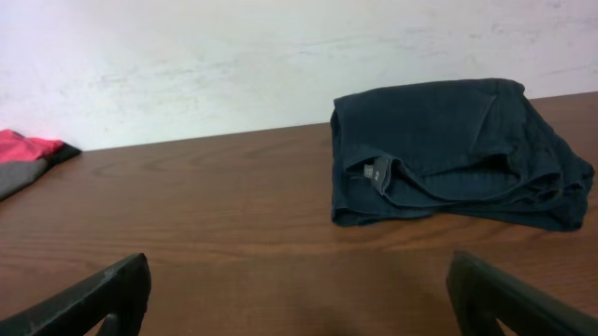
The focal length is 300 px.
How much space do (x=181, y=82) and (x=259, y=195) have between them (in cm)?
30.8

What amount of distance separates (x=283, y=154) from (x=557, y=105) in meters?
0.495

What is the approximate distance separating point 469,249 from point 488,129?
0.172 m

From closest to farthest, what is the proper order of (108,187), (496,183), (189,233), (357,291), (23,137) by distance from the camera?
(357,291) → (496,183) → (189,233) → (108,187) → (23,137)

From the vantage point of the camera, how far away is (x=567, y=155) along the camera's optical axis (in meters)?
0.331

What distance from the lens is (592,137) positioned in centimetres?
43.6

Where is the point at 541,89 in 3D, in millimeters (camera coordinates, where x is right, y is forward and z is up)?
(457, 559, 145)

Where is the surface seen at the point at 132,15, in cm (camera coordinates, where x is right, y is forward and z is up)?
(-28.9, 52.9, 26.7)

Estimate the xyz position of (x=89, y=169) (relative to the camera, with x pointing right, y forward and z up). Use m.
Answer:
(-0.406, 0.590, -0.005)

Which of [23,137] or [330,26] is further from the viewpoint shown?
[23,137]

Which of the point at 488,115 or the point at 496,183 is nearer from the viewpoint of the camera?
the point at 496,183

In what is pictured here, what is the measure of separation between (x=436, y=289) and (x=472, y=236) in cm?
8.2

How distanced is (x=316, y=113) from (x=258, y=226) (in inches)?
11.99

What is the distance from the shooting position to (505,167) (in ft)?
1.115

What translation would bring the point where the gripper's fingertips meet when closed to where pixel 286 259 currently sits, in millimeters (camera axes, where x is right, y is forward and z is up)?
(-10, 228, -64)

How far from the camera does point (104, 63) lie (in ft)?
1.890

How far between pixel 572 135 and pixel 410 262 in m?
0.361

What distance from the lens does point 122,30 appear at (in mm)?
543

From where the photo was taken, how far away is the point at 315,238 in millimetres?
343

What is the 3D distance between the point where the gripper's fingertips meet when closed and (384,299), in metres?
0.206

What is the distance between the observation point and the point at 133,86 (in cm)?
59.6

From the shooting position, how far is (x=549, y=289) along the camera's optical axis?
251 mm

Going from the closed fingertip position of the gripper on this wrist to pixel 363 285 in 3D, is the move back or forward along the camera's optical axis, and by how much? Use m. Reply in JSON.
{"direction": "forward", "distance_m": 0.188}

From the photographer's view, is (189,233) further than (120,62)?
No

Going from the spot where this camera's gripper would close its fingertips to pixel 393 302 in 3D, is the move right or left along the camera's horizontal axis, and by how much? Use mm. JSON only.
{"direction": "right", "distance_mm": 85}

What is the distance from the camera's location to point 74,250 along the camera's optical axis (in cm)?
38.5

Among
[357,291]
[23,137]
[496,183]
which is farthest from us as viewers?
[23,137]
